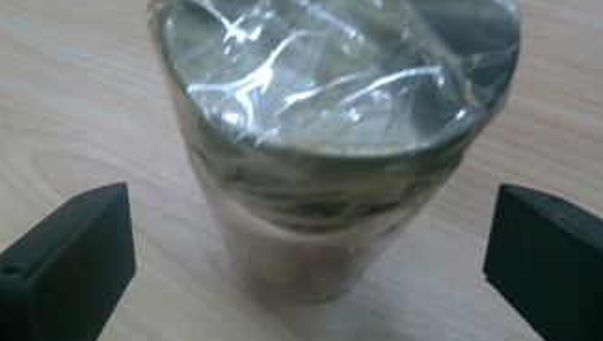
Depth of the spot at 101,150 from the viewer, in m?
about 0.166 m

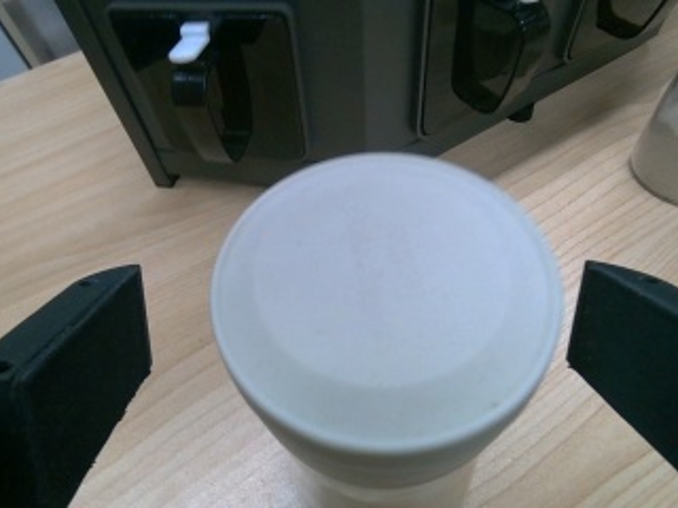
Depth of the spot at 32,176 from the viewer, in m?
about 0.307 m

